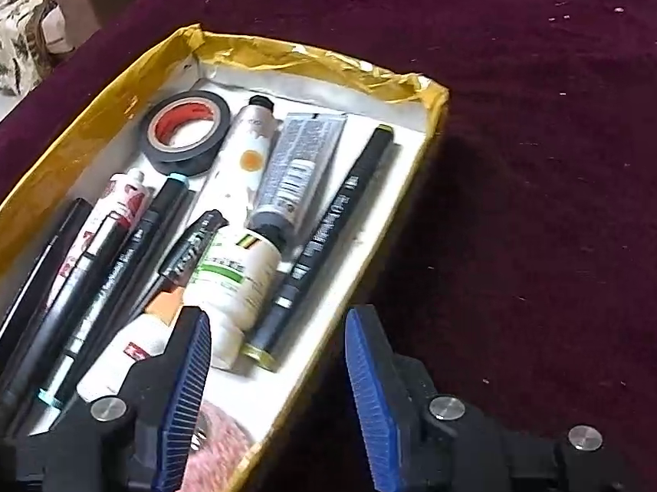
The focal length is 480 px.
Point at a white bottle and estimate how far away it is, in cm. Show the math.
Pixel: (232, 280)
Endpoints: (191, 278), (259, 311)
Span in the image = sqrt((259 - 191)^2 + (311 - 278)^2) = 76 px
True span: about 3.4 cm
Distance = focal length * true span / span in the image = 480 * 3.4 / 76 = 21.5 cm
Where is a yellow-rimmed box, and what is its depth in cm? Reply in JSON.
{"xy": [305, 80], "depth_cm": 27.8}
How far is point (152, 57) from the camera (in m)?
0.291
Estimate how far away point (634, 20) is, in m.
0.296
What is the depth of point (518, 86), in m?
0.274
